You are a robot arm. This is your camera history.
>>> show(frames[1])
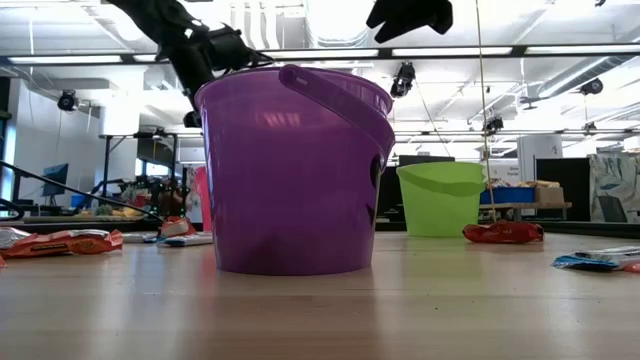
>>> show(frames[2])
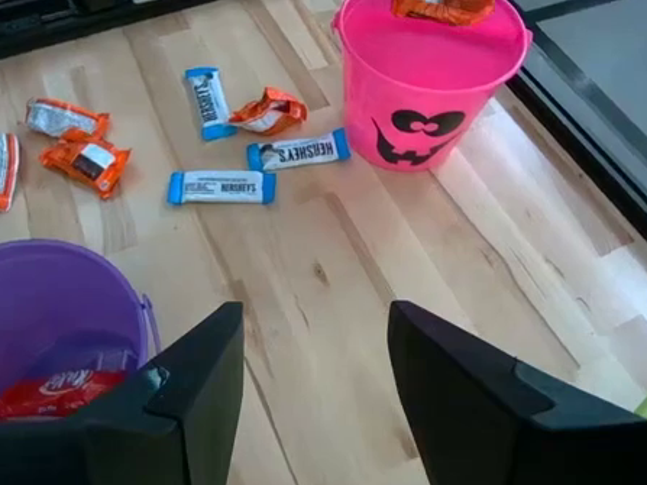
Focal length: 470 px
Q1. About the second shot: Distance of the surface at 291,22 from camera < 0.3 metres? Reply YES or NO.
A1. NO

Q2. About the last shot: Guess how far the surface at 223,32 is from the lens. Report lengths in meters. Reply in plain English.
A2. Along the camera's viewing axis, the surface at 223,32 is 0.523 metres out.

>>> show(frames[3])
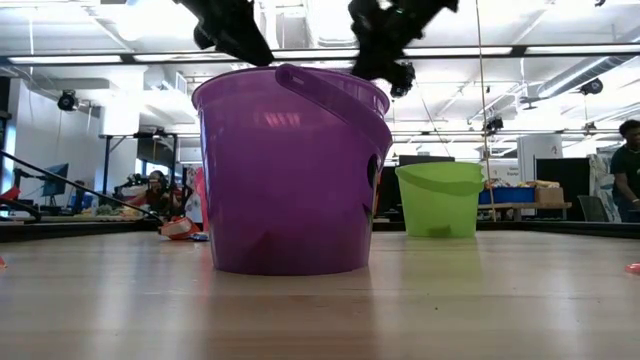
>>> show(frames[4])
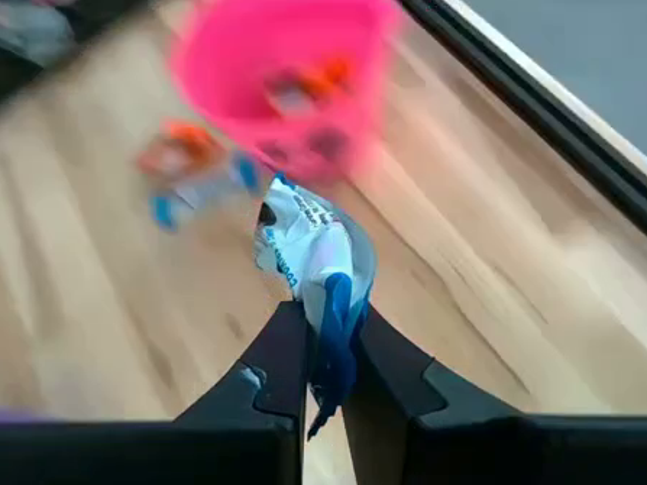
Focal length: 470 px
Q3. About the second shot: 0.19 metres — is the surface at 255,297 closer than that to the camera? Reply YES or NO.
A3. NO

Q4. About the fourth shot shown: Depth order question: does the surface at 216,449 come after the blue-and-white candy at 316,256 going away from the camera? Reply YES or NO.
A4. NO

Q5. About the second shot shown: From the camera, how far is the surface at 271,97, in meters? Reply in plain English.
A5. Relative to the camera, the surface at 271,97 sits at a depth of 0.438 metres.

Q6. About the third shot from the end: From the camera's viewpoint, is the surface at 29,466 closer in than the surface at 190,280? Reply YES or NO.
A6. YES

